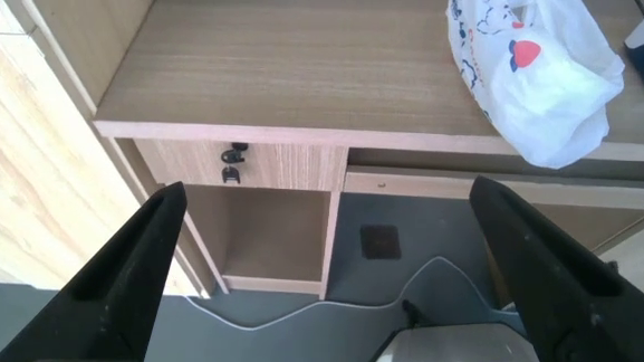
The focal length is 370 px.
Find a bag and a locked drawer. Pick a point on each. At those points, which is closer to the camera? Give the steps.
Bag: pixel (541, 67), depth ≈ 33.2 cm
Locked drawer: pixel (288, 167), depth ≈ 51.6 cm
Depths: 33.2 < 51.6
Answer: bag
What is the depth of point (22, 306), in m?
1.05
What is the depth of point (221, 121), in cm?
43.8
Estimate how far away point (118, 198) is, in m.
0.59
